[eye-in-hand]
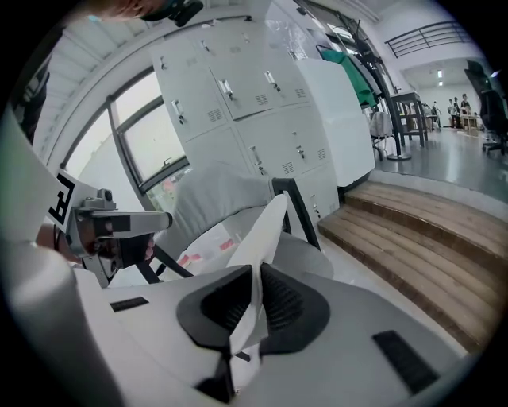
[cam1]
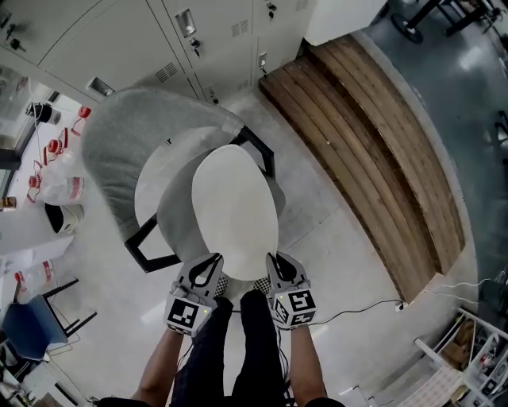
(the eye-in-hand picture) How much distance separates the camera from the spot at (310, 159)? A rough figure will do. 76 cm
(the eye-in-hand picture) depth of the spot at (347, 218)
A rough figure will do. 78 cm
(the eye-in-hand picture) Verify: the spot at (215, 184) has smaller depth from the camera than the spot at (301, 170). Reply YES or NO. YES
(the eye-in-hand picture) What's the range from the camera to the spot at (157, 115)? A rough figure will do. 98 cm
